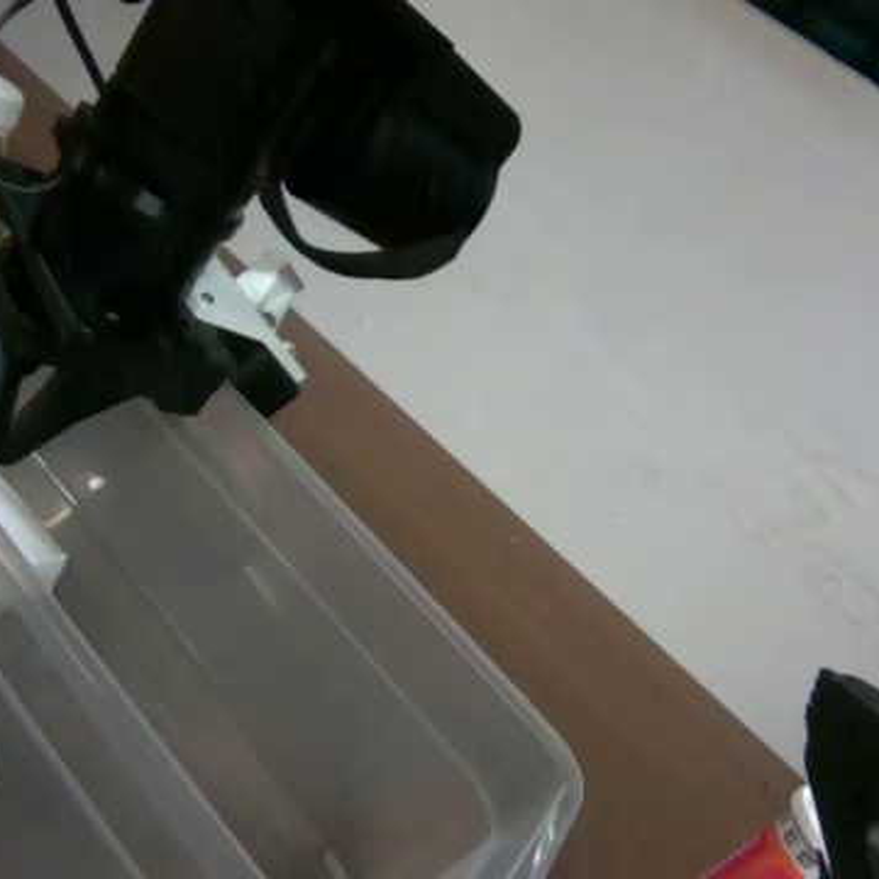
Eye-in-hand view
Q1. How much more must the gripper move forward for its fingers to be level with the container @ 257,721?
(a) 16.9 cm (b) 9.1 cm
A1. (a) 16.9 cm

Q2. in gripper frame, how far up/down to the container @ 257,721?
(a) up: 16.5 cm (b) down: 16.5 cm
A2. (b) down: 16.5 cm

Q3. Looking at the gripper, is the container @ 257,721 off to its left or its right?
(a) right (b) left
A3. (b) left

